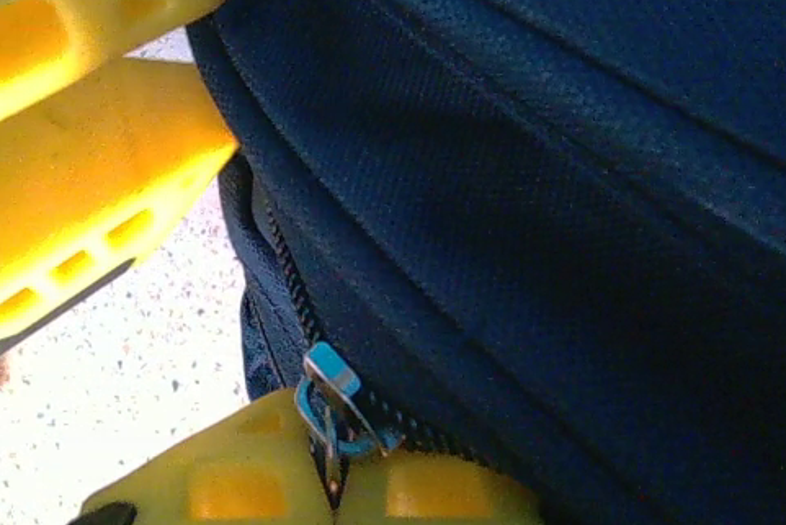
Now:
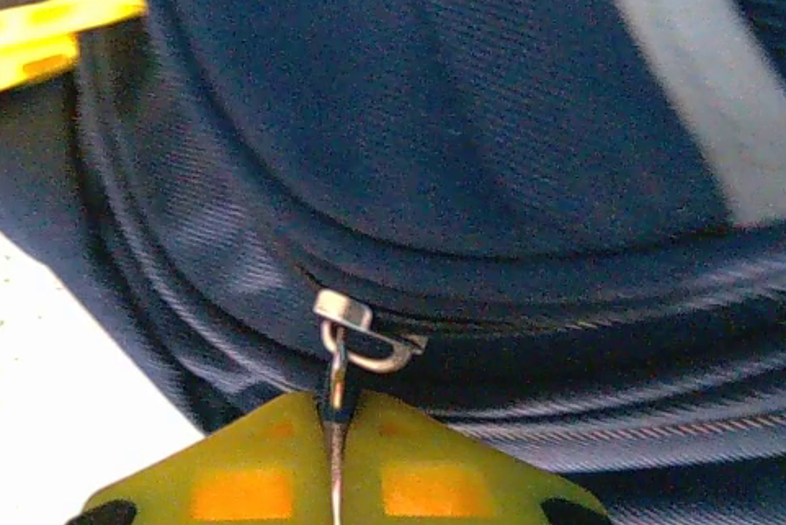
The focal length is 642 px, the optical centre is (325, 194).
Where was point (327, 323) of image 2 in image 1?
moved
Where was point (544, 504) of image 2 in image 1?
on the gripper
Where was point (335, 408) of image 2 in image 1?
on the gripper
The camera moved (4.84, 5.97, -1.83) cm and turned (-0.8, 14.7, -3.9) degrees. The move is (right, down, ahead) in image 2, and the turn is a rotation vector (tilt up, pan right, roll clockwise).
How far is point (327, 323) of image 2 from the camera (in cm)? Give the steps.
Same point in image 1: it moved, so can't triangulate
Depth by eye ≈ 8.8 cm
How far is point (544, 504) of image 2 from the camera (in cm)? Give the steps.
Same point in image 1: it moves with the camera, so can't triangulate
Depth by eye ≈ 6.2 cm
